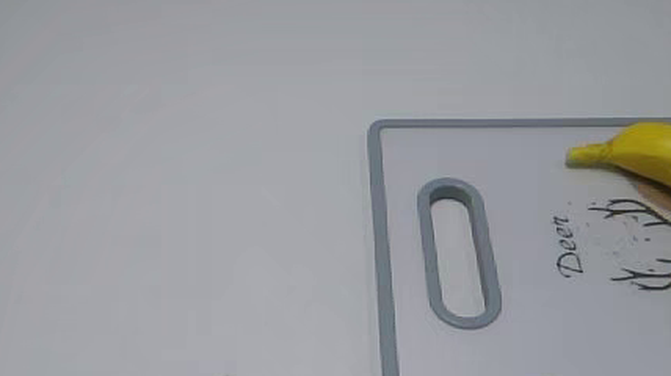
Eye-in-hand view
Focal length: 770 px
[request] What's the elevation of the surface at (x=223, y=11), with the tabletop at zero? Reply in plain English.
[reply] Its height is 0.0 in.
